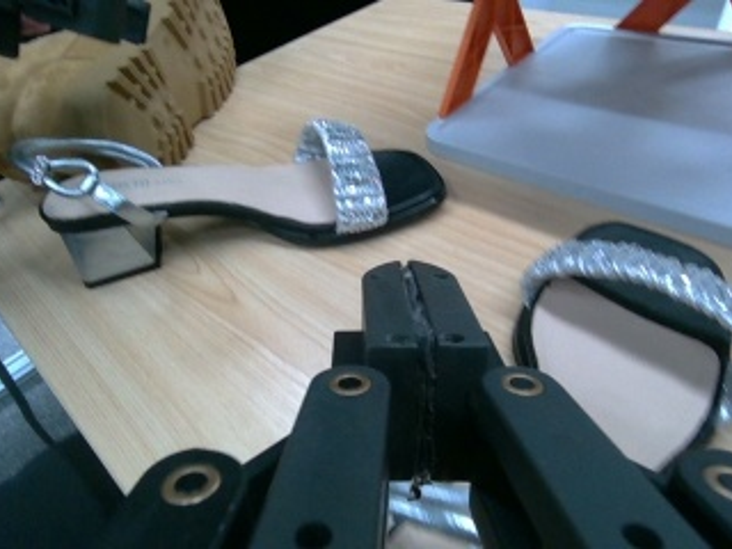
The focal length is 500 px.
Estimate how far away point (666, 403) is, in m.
0.189
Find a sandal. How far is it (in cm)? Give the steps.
Location: (325, 200)
Edges: (41, 214), (445, 185)
Span in pixels = sqrt((445 - 41)^2 + (214 - 185)^2) = 405 px
Real span: about 23.8 cm
Depth = focal length * real span / span in pixels = 500 * 23.8 / 405 = 29.4 cm
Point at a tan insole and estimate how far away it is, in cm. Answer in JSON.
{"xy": [637, 371], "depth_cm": 20.1}
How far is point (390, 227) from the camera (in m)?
0.315
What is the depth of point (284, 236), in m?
0.313
